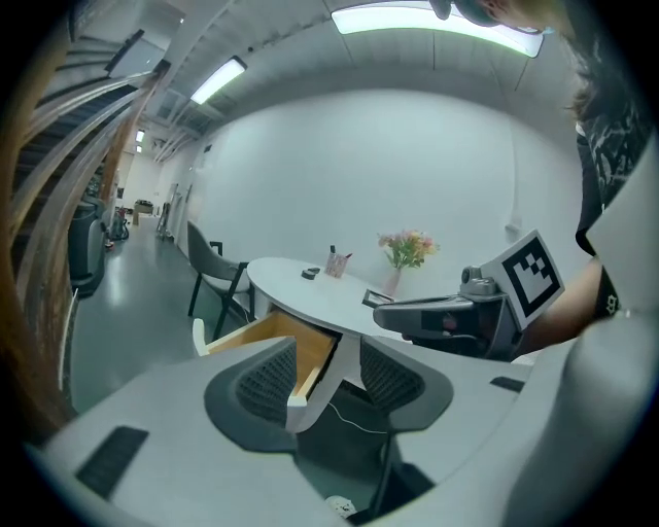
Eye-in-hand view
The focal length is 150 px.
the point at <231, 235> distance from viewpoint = 140.3 cm
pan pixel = not visible
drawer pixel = <316, 344>
